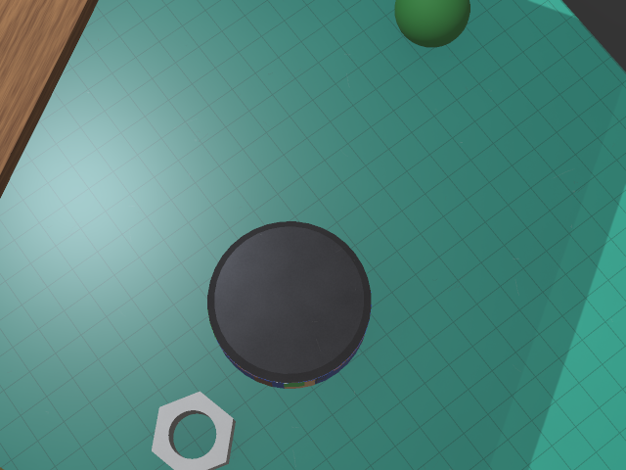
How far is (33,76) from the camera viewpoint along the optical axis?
593 millimetres

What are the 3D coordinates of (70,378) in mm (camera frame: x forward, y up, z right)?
(566, -77, -130)

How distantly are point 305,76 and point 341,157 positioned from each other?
5.3cm

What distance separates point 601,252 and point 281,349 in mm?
189

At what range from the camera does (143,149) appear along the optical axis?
59.9 cm

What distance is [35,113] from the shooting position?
0.594 metres

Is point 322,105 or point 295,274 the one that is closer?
point 295,274

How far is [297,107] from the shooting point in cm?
60.6

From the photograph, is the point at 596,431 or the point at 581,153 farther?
the point at 581,153

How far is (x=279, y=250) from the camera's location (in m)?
0.549

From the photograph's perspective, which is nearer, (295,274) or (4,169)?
(295,274)

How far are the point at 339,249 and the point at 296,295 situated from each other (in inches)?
1.30

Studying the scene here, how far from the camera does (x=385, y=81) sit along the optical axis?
2.002ft

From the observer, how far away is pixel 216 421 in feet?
1.774

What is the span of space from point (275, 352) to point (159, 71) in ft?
0.608

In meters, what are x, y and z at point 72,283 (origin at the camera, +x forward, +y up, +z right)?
(0.579, -0.027, -0.132)

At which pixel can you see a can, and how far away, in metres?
(290, 305), 0.541 metres

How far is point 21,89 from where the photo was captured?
0.591 metres
